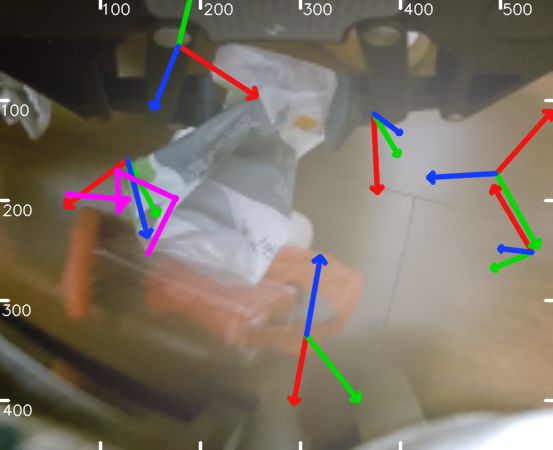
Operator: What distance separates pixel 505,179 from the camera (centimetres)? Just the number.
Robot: 28.4
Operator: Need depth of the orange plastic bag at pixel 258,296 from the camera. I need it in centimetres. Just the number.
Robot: 23.9
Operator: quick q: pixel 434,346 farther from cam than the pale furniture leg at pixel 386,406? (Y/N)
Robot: Y
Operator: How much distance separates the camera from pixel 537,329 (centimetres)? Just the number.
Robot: 25.8
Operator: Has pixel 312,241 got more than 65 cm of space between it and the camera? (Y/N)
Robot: N
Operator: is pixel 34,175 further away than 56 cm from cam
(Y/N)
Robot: N
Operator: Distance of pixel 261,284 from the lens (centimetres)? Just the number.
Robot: 24.7
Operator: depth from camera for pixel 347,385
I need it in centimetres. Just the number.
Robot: 28.9
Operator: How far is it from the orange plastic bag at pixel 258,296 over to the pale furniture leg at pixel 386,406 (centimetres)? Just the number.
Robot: 12.5
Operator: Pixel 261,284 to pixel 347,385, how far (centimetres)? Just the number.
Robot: 13.1
